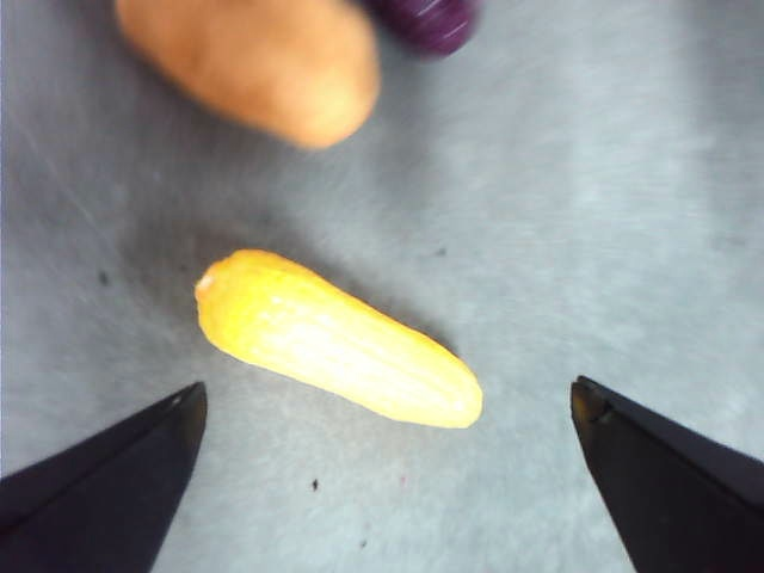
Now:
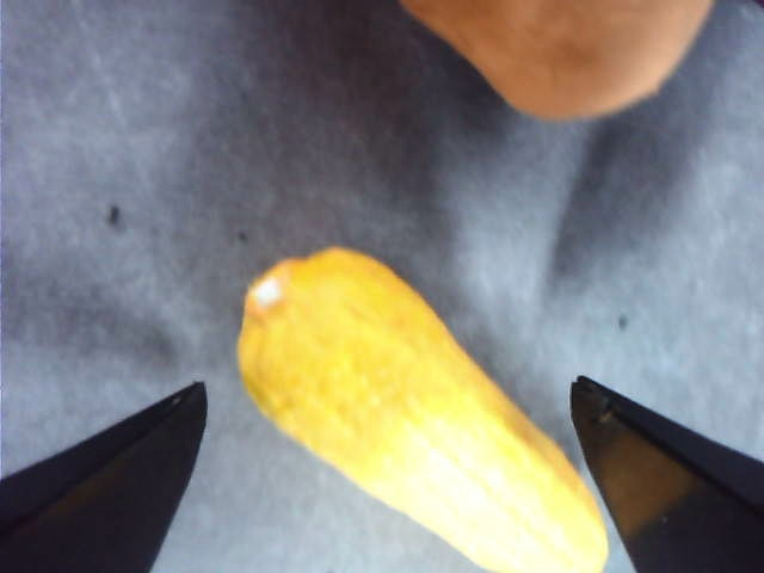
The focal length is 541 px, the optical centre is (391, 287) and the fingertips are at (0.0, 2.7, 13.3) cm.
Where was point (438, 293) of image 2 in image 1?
[317, 266]
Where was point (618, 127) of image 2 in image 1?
[387, 138]
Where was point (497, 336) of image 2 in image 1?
[365, 283]
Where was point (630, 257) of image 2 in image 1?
[428, 211]
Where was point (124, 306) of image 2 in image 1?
[123, 330]
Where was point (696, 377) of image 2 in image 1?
[507, 273]
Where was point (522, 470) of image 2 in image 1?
[391, 339]
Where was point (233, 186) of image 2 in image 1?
[168, 240]
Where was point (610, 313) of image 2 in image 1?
[431, 249]
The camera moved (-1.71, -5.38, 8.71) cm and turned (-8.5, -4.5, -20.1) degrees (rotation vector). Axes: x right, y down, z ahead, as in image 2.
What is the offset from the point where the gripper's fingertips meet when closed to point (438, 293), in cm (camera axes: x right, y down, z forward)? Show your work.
Match in image 1: (317, 266)
Lens distortion: small
Corrected for the turn = (317, 266) rotated by (8.5, 4.5, 20.1) degrees = (384, 169)
Disparity in y = 169 - 293 = -124 px
Pixels from centre = 169 - 287 = -118 px
Depth = (focal length × move down - pixels from centre × move ahead) / disparity = (541 × (-5.38) - (-118) × 8.71) / (-124) = (-2910.58 - (-1027.78)) / (-124) = -1882.8 / (-124) = 15.2 cm
Right of the camera = (x - centre x) × depth / focal length = (438 - 391) × 15.2 / 541 = 1.3 cm
Down from the camera = (y - centre y) × depth / focal length = (293 - 287) × 15.2 / 541 = 0.2 cm
Offset = (right, down, depth) - fingertips = (1.3, 0.2, 15.2) - (0.0, 2.7, 13.3) = (1.3, -2.5, 1.9) cm
Between the fingers? no
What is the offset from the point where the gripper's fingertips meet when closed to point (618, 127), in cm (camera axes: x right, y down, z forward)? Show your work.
Match in image 1: (387, 138)
Lens distortion: small
Corrected for the turn = (387, 138) rotated by (8.5, 4.5, 20.1) degrees = (499, 64)
Disparity in x = 499 - 618 = -119 px
Pixels from centre = 499 - 391 = 108 px
Depth = (focal length × move right - pixels from centre × move ahead) / disparity = (541 × (-1.71) - 108 × 8.71) / (-119) = (-925.11 - 940.68) / (-119) = -1865.79 / (-119) = 15.7 cm
Right of the camera = (x - centre x) × depth / focal length = (618 - 391) × 15.7 / 541 = 6.6 cm
Down from the camera = (y - centre y) × depth / focal length = (127 - 287) × 15.7 / 541 = -4.6 cm
Offset = (right, down, depth) - fingertips = (6.6, -4.6, 15.7) - (0.0, 2.7, 13.3) = (6.6, -7.3, 2.4) cm
Between the fingers? no
